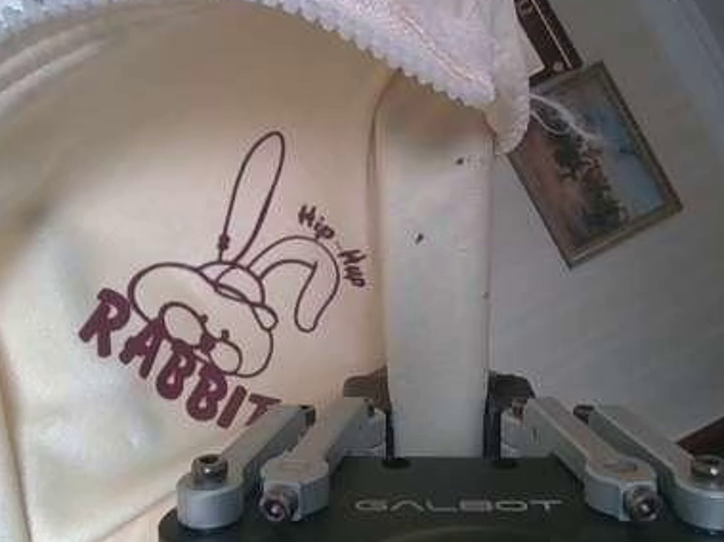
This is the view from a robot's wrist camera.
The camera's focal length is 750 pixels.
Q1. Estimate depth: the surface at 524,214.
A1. 3.54 m or so.

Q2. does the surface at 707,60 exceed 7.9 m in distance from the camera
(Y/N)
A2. N.

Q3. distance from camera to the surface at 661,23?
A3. It's 3.44 m away.

